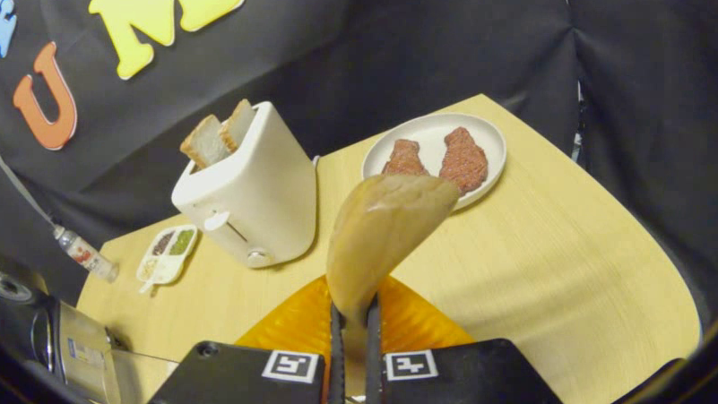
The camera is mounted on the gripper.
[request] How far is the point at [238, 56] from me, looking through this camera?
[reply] 19.3 inches
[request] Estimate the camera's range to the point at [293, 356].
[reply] 2.8 inches
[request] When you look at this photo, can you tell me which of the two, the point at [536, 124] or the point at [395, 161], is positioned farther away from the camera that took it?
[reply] the point at [536, 124]
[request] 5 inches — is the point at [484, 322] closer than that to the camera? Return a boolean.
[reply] false
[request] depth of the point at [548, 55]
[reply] 21.6 inches
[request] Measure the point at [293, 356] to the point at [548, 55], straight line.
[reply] 33.5 inches
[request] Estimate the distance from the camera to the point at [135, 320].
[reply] 15.1 inches
